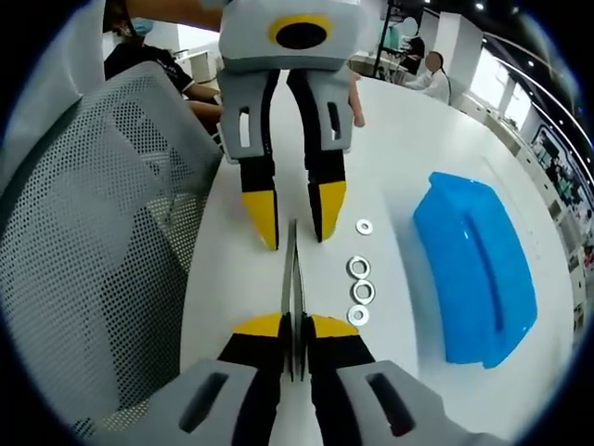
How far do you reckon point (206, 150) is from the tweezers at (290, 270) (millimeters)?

176 millimeters

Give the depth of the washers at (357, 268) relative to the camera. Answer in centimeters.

14.6 centimeters

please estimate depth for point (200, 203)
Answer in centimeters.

20.4 centimeters

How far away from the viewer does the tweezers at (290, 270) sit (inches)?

5.6 inches

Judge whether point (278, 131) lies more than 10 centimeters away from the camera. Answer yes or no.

Yes

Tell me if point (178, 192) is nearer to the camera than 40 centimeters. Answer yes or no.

Yes

